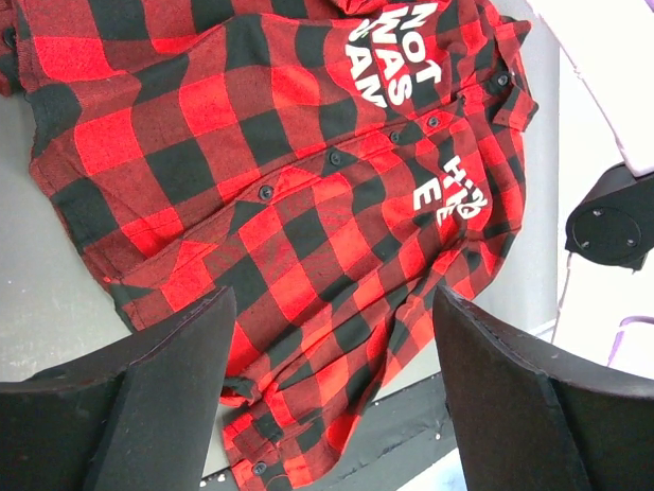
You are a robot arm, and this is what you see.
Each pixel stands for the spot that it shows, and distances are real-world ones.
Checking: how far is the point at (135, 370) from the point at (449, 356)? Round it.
9 cm.
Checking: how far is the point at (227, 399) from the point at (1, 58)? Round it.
26 cm.
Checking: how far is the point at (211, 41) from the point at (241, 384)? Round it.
25 cm.
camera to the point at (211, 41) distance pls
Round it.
28 cm.
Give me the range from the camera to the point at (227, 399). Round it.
32 cm.
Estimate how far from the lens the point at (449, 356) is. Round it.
13 cm.
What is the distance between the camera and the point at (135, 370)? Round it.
8 cm.
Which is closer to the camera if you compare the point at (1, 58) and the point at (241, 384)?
The point at (1, 58).
